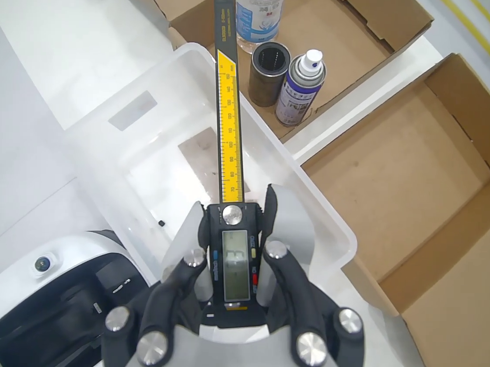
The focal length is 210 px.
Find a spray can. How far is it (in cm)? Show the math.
Location: (305, 76)
Edges: (284, 80), (316, 93)
Size in the image = sqrt((316 - 284)^2 + (93 - 80)^2) = 35 px
True size: about 4.0 cm
Distance from the camera = focal length * true size / size in the image = 210 * 4.0 / 35 = 24.0 cm
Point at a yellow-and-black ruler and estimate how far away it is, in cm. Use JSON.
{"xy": [231, 185], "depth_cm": 12.7}
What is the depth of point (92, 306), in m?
0.752
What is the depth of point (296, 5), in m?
0.336
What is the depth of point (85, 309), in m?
0.741
